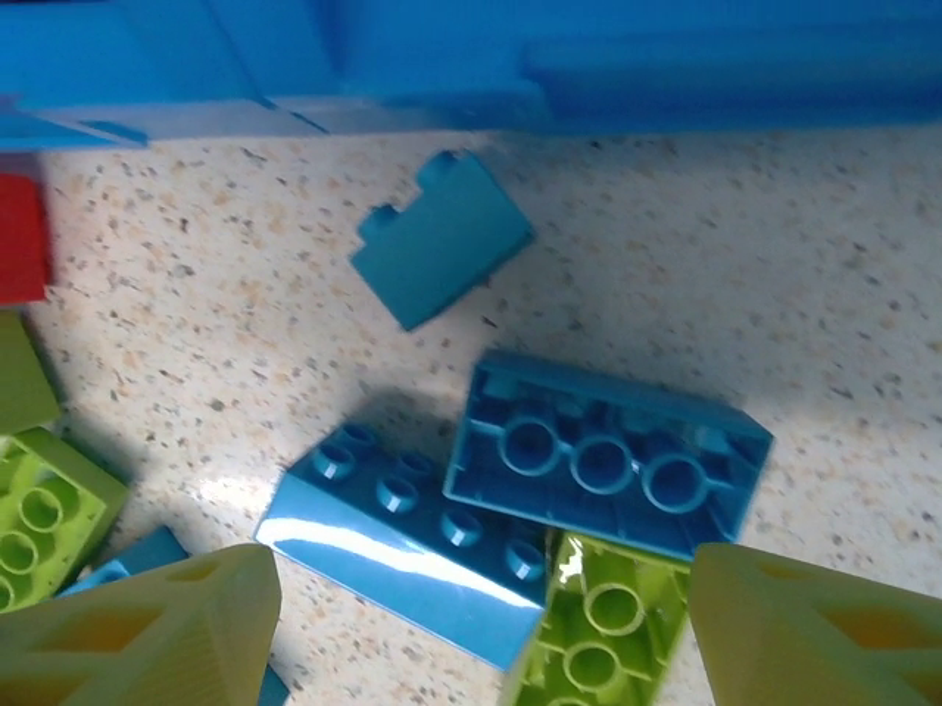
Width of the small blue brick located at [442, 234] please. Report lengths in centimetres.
2.0 centimetres
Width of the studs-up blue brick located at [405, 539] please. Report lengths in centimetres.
2.8 centimetres
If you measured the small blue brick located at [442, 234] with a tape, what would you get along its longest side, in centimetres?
3.1 centimetres
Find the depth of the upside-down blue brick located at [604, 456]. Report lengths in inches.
5.1 inches
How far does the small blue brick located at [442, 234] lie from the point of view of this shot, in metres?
0.110 metres
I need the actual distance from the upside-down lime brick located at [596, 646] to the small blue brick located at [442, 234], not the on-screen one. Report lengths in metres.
0.099 metres
